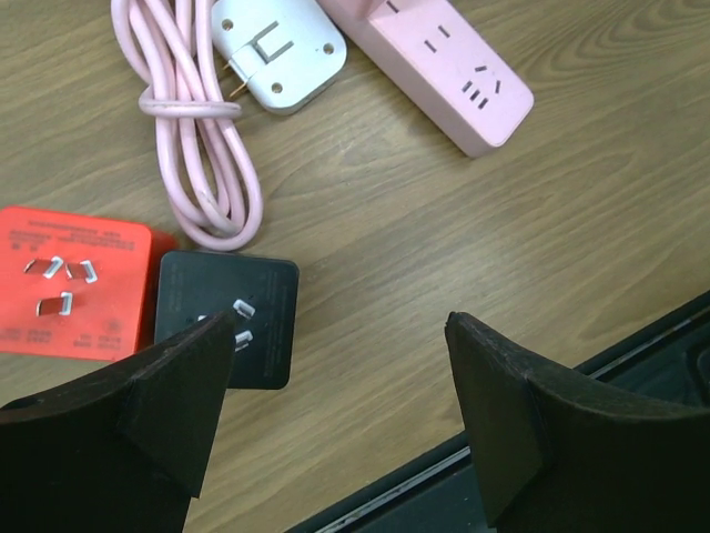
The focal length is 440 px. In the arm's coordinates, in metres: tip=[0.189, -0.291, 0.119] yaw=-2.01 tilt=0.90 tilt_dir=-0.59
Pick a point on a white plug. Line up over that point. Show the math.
White plug: at (276, 50)
Where the gripper would land: (316, 299)
Offset right in the picture ≈ -0.021 m
Offset up in the picture ≈ 0.134 m
Picture right, in the arm's axes = (cos(yaw), sin(yaw)) = (cos(-2.01), sin(-2.01)) = (-0.425, -0.905)
Picture up, in the arm's axes = (-sin(yaw), cos(yaw)) = (0.905, -0.425)
Move = offset right × picture right + offset up × picture up = -0.021 × (-0.425, -0.905) + 0.134 × (0.905, -0.425) = (0.130, -0.038) m
Goal = tip + move = (0.189, -0.291) + (0.130, -0.038) = (0.319, -0.329) m
Distance to move = √(0.130² + (-0.038)²) = 0.135 m
Lined up already (within 0.02 m)? 0.135 ≥ 0.02, so no
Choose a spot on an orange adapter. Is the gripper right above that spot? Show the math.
Orange adapter: at (71, 283)
Where the gripper would land: (316, 299)
Offset right in the picture ≈ -0.103 m
Offset up in the picture ≈ 0.013 m
Picture right, in the arm's axes = (cos(yaw), sin(yaw)) = (cos(-2.01), sin(-2.01)) = (-0.425, -0.905)
Picture up, in the arm's axes = (-sin(yaw), cos(yaw)) = (0.905, -0.425)
Move = offset right × picture right + offset up × picture up = -0.103 × (-0.425, -0.905) + 0.013 × (0.905, -0.425) = (0.056, 0.088) m
Goal = tip + move = (0.189, -0.291) + (0.056, 0.088) = (0.245, -0.203) m
Distance to move = √(0.056² + 0.088²) = 0.104 m
Lined up (within 0.02 m)? 0.104 ≥ 0.02, so no
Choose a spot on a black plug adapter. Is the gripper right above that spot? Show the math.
Black plug adapter: at (267, 284)
Where the gripper would land: (316, 299)
Offset right in the picture ≈ -0.025 m
Offset up in the picture ≈ 0.011 m
Picture right, in the arm's axes = (cos(yaw), sin(yaw)) = (cos(-2.01), sin(-2.01)) = (-0.425, -0.905)
Picture up, in the arm's axes = (-sin(yaw), cos(yaw)) = (0.905, -0.425)
Move = offset right × picture right + offset up × picture up = -0.025 × (-0.425, -0.905) + 0.011 × (0.905, -0.425) = (0.021, 0.018) m
Goal = tip + move = (0.189, -0.291) + (0.021, 0.018) = (0.210, -0.273) m
Distance to move = √(0.021² + 0.018²) = 0.028 m
Lined up (within 0.02 m)? 0.028 ≥ 0.02, so no
